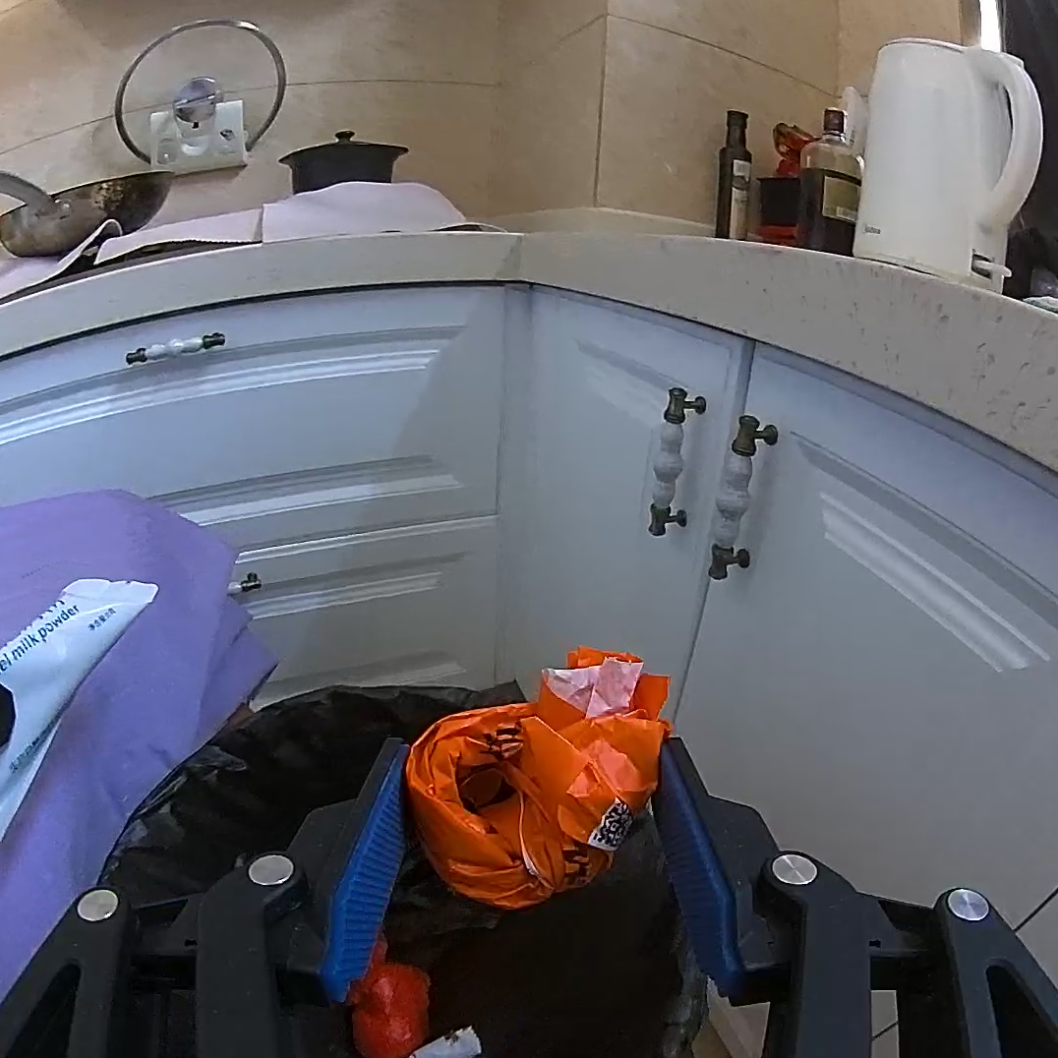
nearer item, the crumpled orange plastic bag vs the bin = the crumpled orange plastic bag
distance from the crumpled orange plastic bag at (534,806) to the bin at (614,1012) = 164 mm
the crumpled orange plastic bag major axis length = 53 mm
